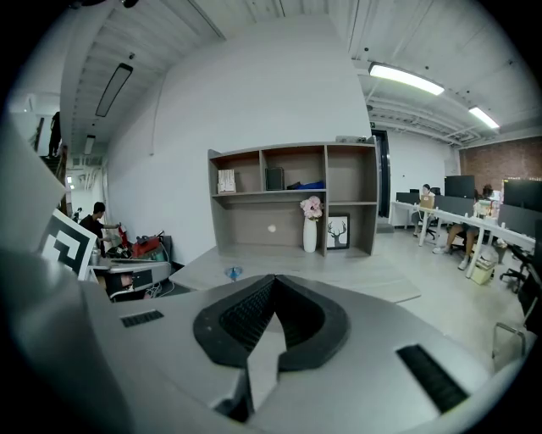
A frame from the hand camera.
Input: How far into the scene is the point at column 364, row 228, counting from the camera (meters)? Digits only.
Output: 0.642
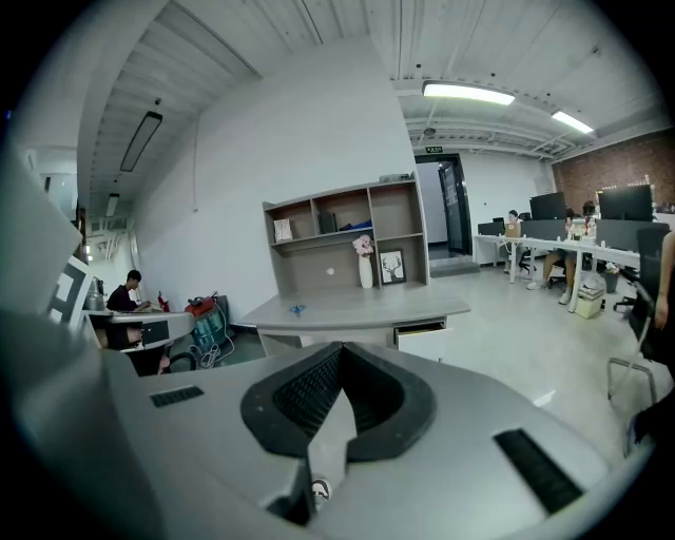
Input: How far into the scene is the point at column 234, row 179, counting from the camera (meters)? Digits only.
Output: 1.089
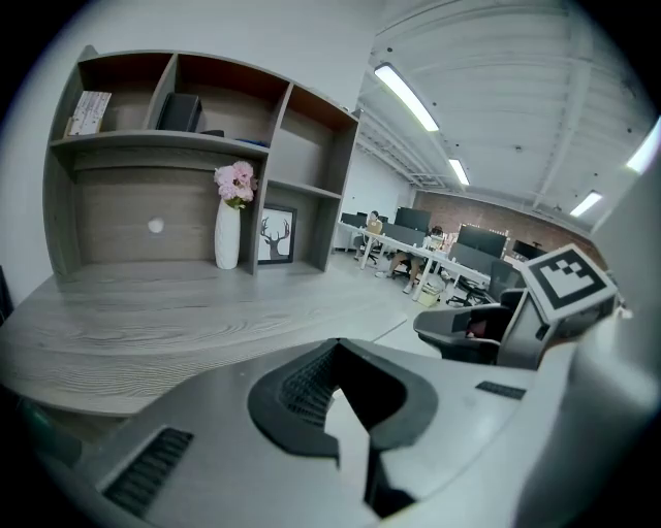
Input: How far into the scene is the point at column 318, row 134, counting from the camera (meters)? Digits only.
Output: 0.480
